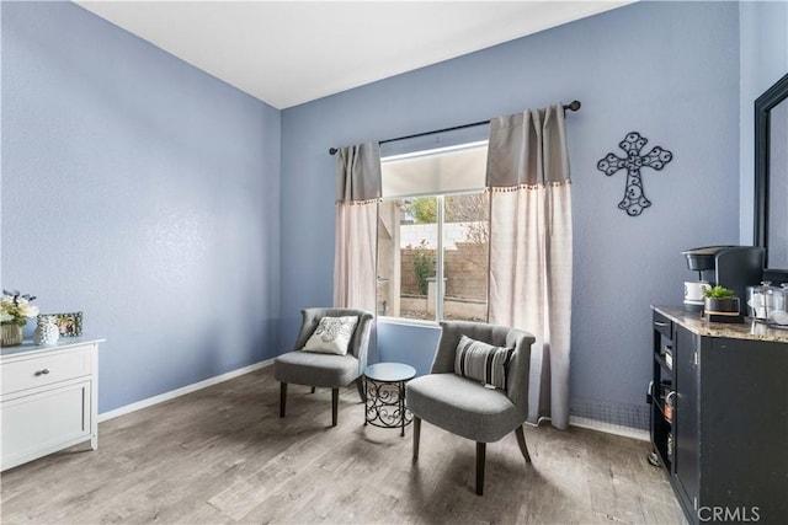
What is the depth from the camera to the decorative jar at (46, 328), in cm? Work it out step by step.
Edges: (46, 314), (46, 345)
Real size across the line of sight ≈ 18.7 cm
Size in pixels = 345 − 314 = 31 px
Focal length ≈ 340 px
Depth = focal length × real size / size in pixels = 340 × 18.7 / 31 = 205.1 cm
